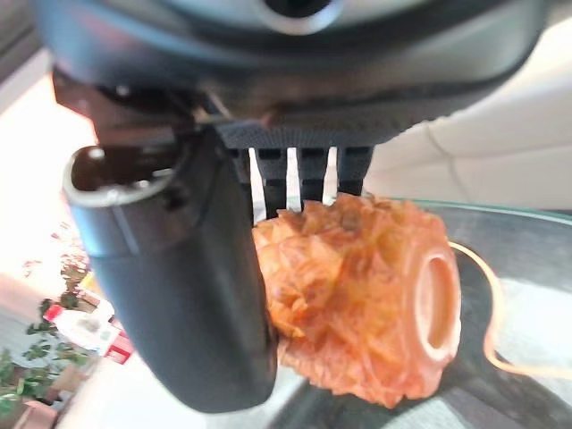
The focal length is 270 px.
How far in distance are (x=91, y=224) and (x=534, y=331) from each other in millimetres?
236

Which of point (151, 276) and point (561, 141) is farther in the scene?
point (561, 141)

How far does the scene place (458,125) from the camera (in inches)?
18.68

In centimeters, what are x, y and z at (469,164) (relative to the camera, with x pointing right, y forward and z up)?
(35.3, 51.7, 11.1)

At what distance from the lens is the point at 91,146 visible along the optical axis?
55mm

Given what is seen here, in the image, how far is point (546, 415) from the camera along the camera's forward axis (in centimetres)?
13.8

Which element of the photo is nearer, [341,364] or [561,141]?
[341,364]

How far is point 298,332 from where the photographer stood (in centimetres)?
9.8

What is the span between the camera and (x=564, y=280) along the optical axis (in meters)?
0.174

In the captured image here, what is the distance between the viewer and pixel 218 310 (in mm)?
66

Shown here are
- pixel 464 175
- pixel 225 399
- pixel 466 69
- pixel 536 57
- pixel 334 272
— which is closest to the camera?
pixel 466 69

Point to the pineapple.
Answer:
(357, 299)

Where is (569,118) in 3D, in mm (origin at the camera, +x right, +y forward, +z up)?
(382, 356, 140)

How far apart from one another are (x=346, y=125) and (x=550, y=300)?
206mm

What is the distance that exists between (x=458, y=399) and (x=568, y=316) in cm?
8.4

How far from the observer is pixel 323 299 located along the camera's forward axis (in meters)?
0.101

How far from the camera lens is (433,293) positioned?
0.103 metres

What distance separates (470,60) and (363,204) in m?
0.071
